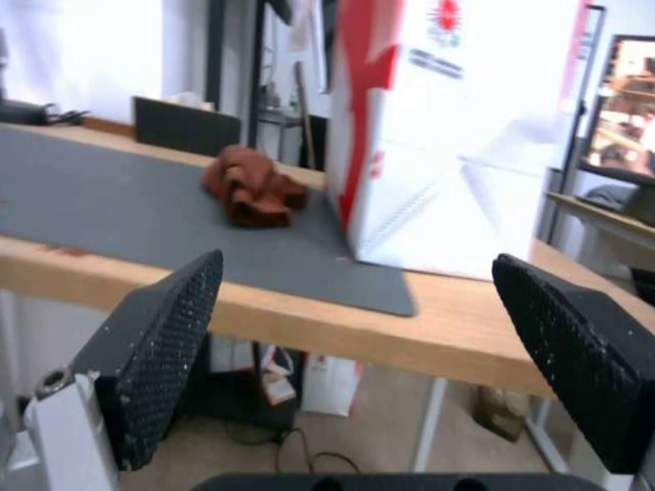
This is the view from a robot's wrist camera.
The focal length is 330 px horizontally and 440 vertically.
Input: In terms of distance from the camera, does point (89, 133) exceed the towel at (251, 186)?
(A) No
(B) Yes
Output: B
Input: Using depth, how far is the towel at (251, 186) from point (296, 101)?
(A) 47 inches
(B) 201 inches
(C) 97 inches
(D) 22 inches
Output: C
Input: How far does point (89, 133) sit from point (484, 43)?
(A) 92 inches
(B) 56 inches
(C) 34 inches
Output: C
